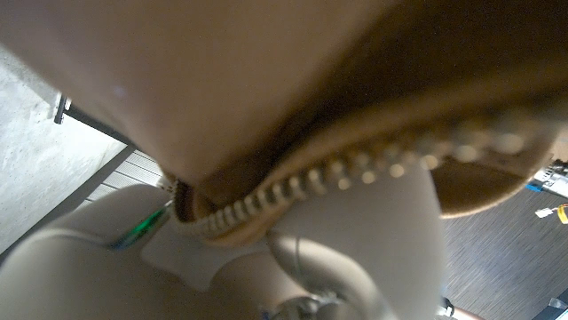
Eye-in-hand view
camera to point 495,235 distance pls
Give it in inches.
72.0 inches.
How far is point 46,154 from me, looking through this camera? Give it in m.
0.906 metres.
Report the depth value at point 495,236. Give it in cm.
182.9 centimetres.
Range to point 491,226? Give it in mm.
1840 millimetres.
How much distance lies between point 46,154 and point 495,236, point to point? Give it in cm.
328.2 centimetres.
